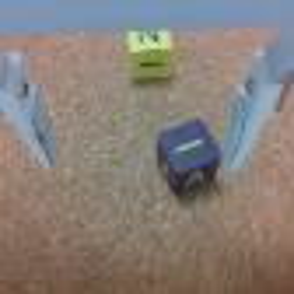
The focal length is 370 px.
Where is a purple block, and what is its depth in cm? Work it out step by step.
Position in the image: (187, 155)
Endpoints: (163, 167), (210, 144)
Size in the image = sqrt((210 - 163)^2 + (167 - 144)^2) = 52 px
True size ≈ 3.5 cm
Distance from the camera = focal length * true size / size in the image = 370 * 3.5 / 52 = 24.9 cm
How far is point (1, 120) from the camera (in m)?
0.29
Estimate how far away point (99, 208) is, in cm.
26.3
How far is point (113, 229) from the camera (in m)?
0.26
